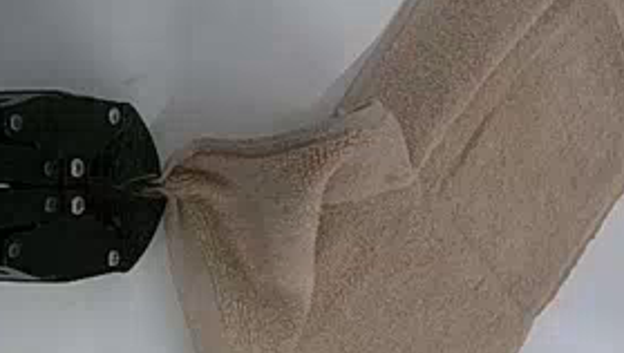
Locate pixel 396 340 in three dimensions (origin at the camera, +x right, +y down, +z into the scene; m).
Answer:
(0.052, 0.101, 0.294)

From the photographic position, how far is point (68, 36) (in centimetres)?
19.0

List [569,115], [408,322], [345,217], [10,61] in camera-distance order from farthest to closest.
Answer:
[569,115] → [408,322] → [345,217] → [10,61]

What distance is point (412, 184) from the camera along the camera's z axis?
27.9cm

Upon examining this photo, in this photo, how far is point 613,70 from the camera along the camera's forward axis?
35.5 cm

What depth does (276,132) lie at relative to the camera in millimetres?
234

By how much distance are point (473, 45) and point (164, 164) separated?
0.184 meters

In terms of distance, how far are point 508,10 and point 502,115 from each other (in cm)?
6.4

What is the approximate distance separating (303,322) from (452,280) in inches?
4.56

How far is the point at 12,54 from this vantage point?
18.2 centimetres

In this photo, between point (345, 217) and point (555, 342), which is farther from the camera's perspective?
point (555, 342)

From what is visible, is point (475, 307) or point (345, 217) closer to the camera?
point (345, 217)

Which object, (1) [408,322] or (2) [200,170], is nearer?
(2) [200,170]

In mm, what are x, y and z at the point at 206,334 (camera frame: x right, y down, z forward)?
(-50, 75, 230)

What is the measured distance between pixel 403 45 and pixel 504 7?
0.076 metres

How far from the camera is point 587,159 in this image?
0.356m

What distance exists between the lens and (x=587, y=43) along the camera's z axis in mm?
335

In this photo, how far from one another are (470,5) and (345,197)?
5.24 inches

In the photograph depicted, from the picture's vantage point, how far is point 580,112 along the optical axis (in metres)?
0.343

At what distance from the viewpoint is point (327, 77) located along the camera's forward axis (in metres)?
0.244

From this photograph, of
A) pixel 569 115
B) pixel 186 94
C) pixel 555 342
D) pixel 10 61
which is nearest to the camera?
pixel 10 61

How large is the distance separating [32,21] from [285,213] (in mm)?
124

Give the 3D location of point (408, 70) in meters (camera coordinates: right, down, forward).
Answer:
(0.053, -0.058, 0.264)
